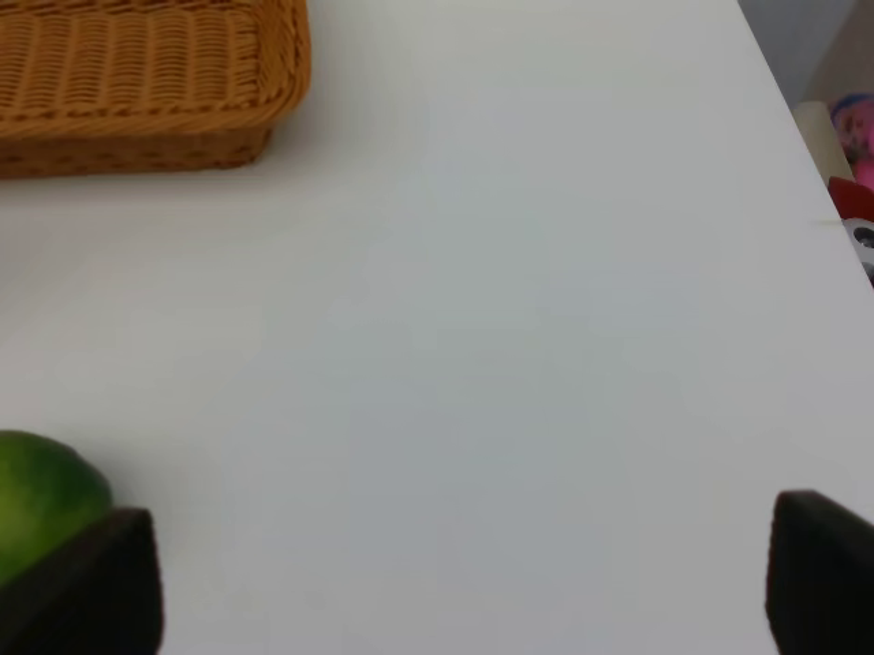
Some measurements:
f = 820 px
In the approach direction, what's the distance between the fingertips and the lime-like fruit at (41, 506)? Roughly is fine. Looks like 167 mm.
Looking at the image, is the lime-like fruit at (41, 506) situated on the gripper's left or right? My answer: left.
